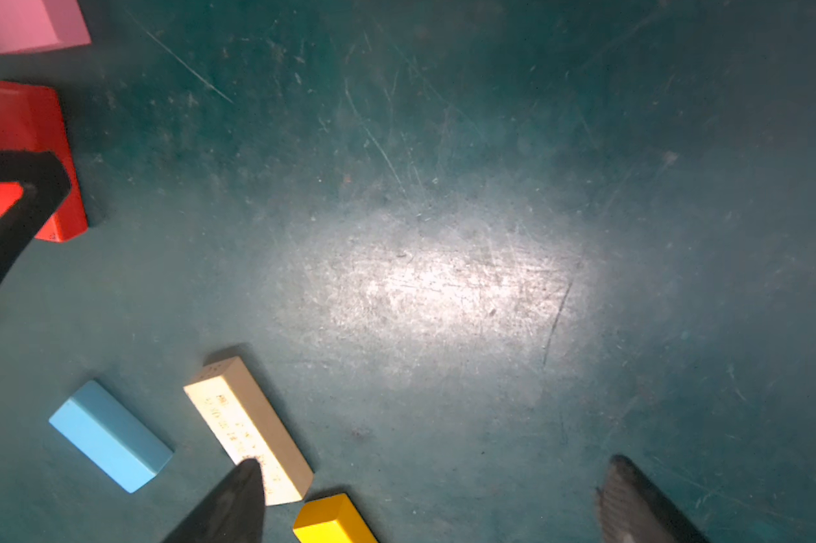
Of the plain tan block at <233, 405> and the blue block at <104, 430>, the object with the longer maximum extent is the plain tan block.
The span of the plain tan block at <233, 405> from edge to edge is 3.0cm.
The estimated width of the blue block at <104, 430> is 3.2cm.
